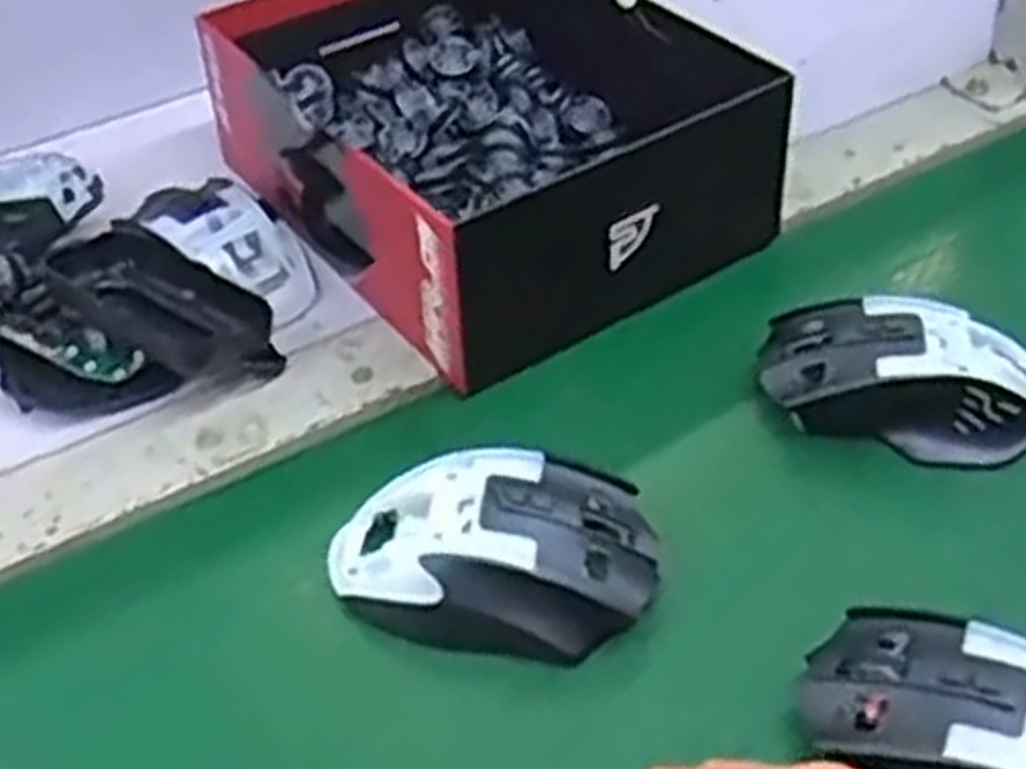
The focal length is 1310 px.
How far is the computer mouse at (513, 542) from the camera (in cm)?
46.4
